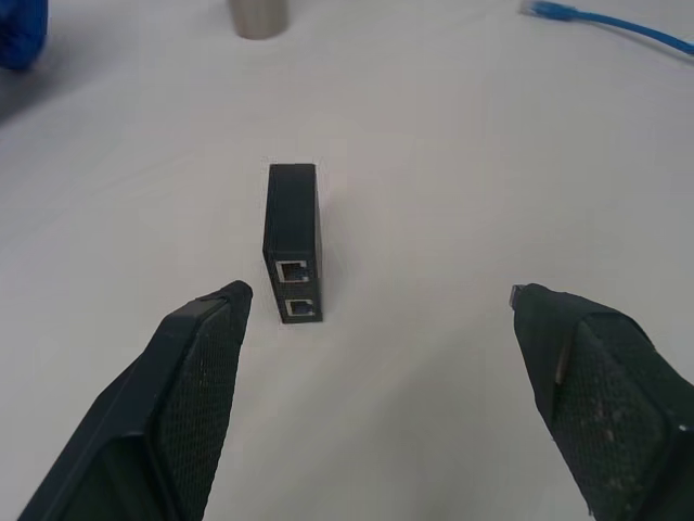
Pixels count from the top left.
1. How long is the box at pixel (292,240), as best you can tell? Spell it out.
seven centimetres
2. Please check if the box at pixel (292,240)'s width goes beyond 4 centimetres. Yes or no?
no
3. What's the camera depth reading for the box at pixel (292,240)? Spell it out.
sixteen centimetres
